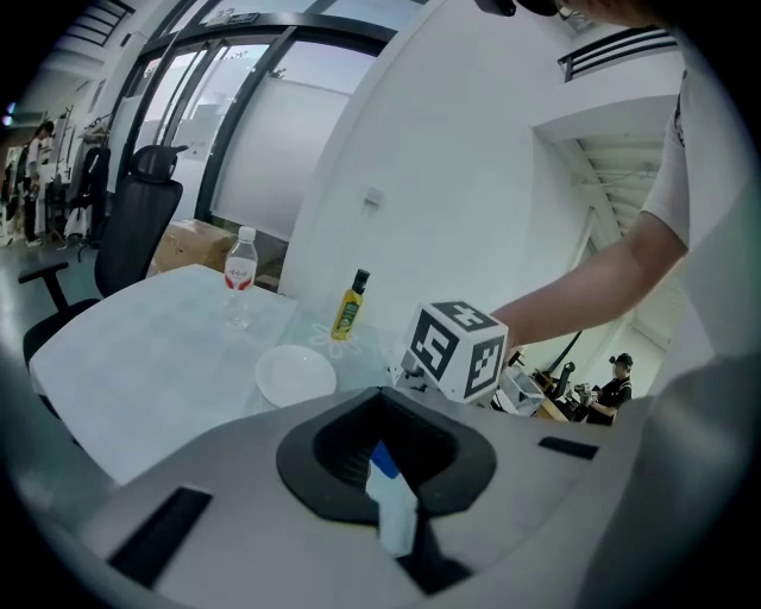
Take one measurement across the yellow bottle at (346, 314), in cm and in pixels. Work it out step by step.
Real size ≈ 20.4 cm
Opposite edges: (338, 339), (363, 270)
Apparent size = √((363 - 338)² + (339 - 270)²) = 73 px
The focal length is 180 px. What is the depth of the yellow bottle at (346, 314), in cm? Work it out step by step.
Depth = focal length × real size / apparent size = 180 × 20.4 / 73 = 50.3 cm
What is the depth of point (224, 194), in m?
1.086
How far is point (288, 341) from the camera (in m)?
0.402
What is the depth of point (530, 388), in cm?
131.8
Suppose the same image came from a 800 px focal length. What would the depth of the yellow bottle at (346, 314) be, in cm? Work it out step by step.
Depth = focal length × real size / apparent size = 800 × 20.4 / 73 = 223.6 cm
